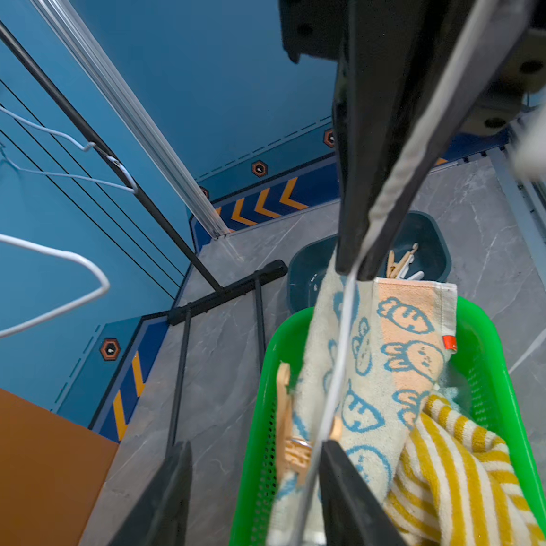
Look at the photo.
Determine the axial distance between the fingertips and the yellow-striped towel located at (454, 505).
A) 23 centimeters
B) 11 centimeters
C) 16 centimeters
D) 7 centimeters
D)

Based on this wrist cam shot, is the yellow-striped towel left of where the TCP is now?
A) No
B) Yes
A)

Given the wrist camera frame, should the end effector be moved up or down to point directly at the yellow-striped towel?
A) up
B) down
B)

